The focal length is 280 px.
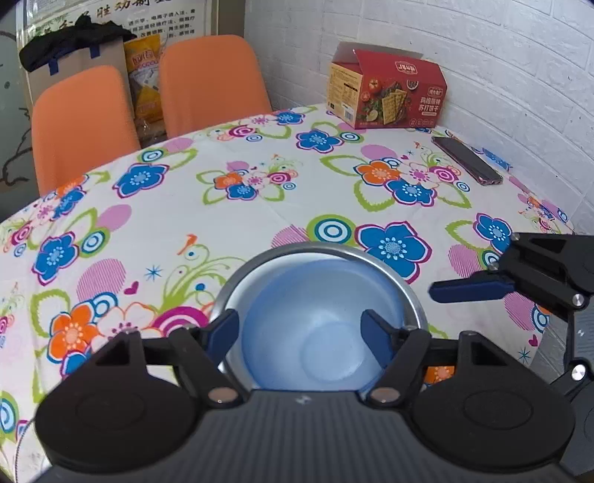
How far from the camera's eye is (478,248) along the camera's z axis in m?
0.294

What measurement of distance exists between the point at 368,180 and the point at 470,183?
194mm

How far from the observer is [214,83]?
76.0 cm

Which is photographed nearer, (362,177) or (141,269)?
(141,269)

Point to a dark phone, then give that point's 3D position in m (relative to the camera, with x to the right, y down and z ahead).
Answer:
[468, 159], at (0.304, -0.164, 0.439)

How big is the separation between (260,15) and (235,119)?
0.581 metres

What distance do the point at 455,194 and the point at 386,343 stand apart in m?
0.343

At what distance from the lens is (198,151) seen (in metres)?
0.394

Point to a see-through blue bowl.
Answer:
(316, 327)

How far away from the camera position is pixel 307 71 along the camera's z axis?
0.838m

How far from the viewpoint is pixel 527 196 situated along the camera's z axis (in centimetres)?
40.2

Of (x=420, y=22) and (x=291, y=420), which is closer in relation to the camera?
(x=291, y=420)

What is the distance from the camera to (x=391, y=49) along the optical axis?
455mm

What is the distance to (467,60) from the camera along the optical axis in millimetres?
421

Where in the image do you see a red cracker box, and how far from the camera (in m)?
[386, 94], 0.445 m

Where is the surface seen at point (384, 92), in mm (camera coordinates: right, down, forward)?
(143, -285, 441)

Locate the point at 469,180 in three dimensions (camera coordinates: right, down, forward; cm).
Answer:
(27.7, -11.3, 40.4)

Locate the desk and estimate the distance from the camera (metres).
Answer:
(282, 208), 0.314 metres

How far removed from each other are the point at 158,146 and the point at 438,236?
1.493 ft

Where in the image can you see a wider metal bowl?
(403, 288)

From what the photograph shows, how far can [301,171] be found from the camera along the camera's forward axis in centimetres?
36.8

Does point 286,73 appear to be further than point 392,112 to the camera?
Yes
